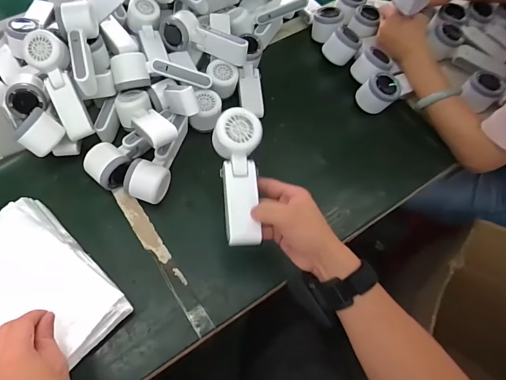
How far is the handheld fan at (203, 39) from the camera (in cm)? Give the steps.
Edges: (161, 25), (247, 48)
Actual size: about 16.0 cm
Size in the image = sqrt((247 - 161)^2 + (48 - 25)^2) = 89 px
Focal length: about 360 px
Depth = focal length * actual size / size in the image = 360 * 16.0 / 89 = 64.7 cm
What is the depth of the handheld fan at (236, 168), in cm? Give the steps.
Edges: (237, 107), (236, 246)
Actual size: about 17.6 cm
Size in the image = sqrt((237 - 236)^2 + (246 - 107)^2) = 139 px
Depth = focal length * actual size / size in the image = 360 * 17.6 / 139 = 45.6 cm
